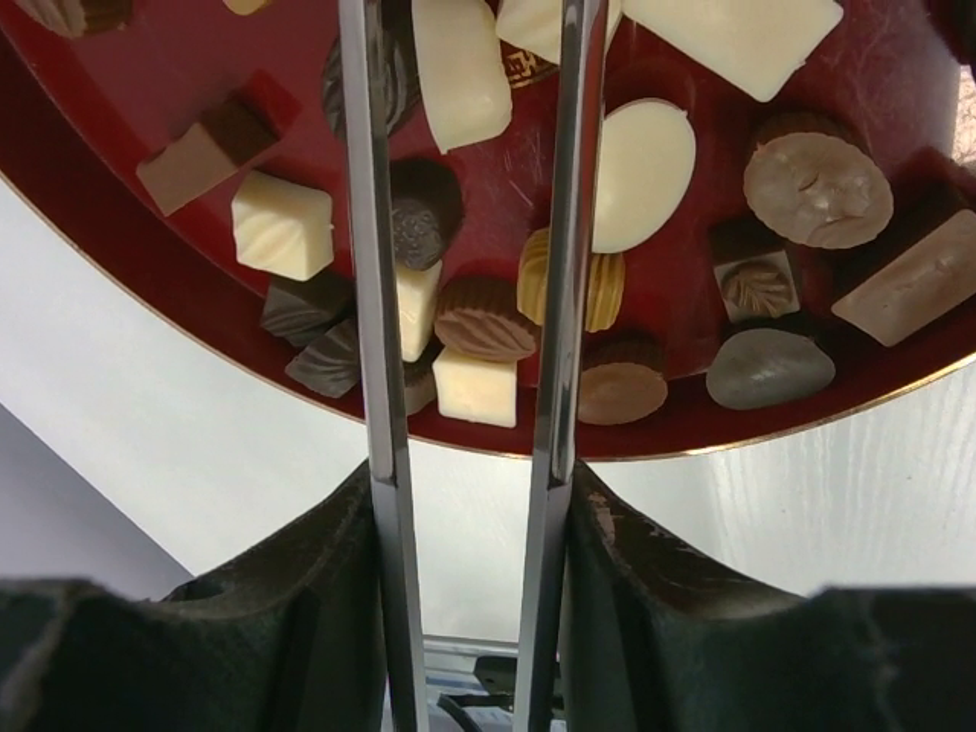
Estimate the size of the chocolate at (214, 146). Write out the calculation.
Actual size ≈ 3.8 cm
Edge pixels: (150, 194), (255, 116)
Size in the image = √((255 − 150)² + (194 − 116)²) = 131 px
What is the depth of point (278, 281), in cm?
21.0
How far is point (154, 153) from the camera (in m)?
0.182
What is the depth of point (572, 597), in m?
0.100
